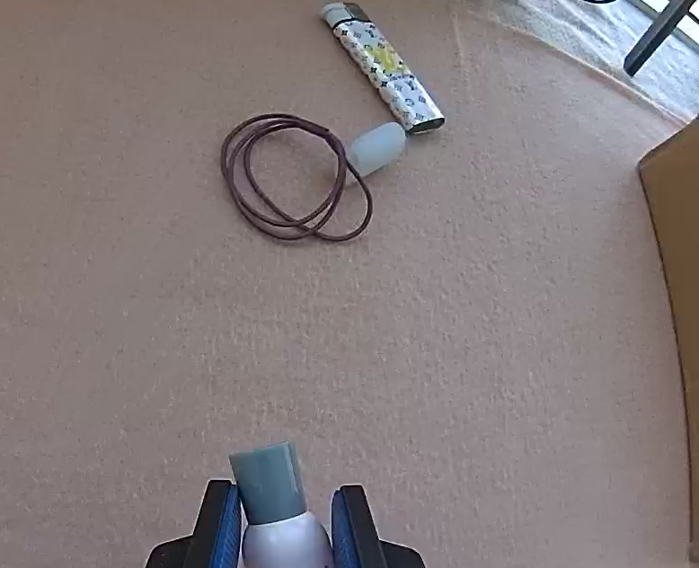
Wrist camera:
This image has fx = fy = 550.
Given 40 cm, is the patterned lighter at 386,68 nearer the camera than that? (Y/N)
Y
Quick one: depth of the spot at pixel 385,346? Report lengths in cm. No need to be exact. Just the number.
20
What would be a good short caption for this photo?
Gripper and small items on beige cloth
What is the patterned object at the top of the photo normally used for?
It looks like a lighter, which is normally used to make a small flame.
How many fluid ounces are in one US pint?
There are 16 US fluid ounces in one US pint.
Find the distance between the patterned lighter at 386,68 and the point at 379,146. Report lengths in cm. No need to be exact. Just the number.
5
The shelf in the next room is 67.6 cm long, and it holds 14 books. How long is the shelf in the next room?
The shelf is 67.6 cm long.
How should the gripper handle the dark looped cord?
Pinch several of its loops together and lift slowly so it doesn't tangle or snag.
